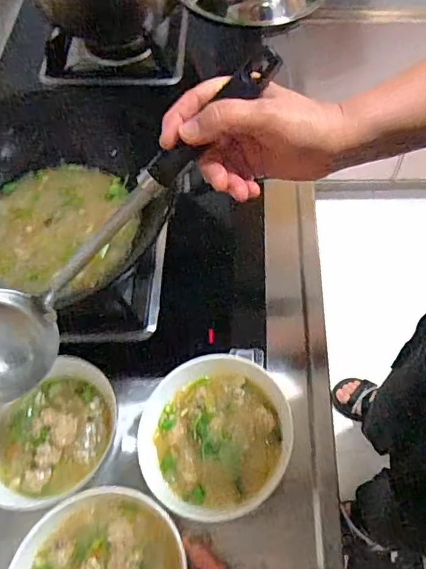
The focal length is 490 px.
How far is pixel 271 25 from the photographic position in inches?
34.18

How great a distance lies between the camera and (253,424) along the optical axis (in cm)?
52.5

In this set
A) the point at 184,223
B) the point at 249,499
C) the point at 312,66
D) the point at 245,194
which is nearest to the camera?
the point at 245,194

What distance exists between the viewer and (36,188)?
640 millimetres

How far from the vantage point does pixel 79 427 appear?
1.722ft

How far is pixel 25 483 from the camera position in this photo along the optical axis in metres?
0.513

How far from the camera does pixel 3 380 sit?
41.7cm

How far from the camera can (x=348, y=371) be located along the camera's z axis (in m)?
1.311

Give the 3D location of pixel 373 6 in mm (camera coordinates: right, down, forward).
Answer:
(342, -586, 947)

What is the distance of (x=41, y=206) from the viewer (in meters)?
0.628

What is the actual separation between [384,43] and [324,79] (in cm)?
15.2

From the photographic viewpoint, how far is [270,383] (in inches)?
19.98

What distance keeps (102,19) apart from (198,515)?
2.285 feet

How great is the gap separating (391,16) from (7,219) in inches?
34.04

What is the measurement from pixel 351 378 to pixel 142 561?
3.076 ft

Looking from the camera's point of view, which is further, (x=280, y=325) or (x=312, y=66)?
(x=312, y=66)

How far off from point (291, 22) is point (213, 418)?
73.8cm

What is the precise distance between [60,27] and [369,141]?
24.39 inches

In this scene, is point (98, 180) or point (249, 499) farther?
point (98, 180)

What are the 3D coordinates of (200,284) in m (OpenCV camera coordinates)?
(-0.010, -0.004, 0.641)

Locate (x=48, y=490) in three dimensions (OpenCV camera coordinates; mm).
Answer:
(-148, 191, 512)

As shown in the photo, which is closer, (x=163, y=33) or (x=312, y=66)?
(x=163, y=33)

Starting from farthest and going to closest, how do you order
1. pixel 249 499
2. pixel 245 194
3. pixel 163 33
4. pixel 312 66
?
pixel 312 66, pixel 163 33, pixel 249 499, pixel 245 194
